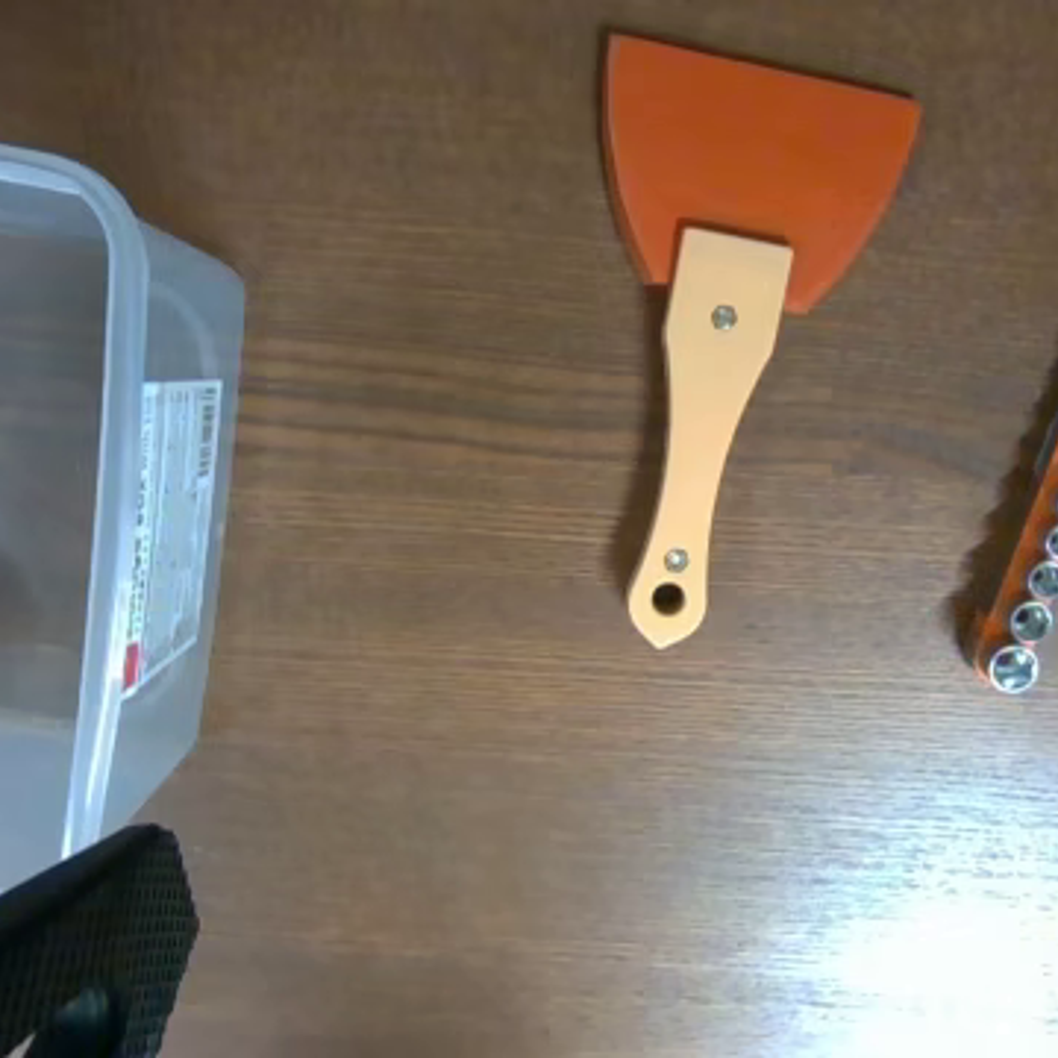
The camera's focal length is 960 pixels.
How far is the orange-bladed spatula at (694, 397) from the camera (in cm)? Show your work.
True size ≈ 17.8 cm
Edge pixels: (643, 632), (766, 69)
Apparent size = sqrt((766 - 643)^2 + (632 - 69)^2) = 576 px
Distance from the camera = focal length * true size / apparent size = 960 * 17.8 / 576 = 29.7 cm
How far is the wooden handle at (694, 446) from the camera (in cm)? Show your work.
True size ≈ 12.8 cm
Edge pixels: (654, 643), (738, 238)
Apparent size = sqrt((738 - 654)^2 + (643 - 238)^2) = 414 px
Distance from the camera = focal length * true size / apparent size = 960 * 12.8 / 414 = 29.7 cm
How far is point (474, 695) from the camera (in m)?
0.323
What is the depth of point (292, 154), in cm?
29.6
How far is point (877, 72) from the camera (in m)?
0.298
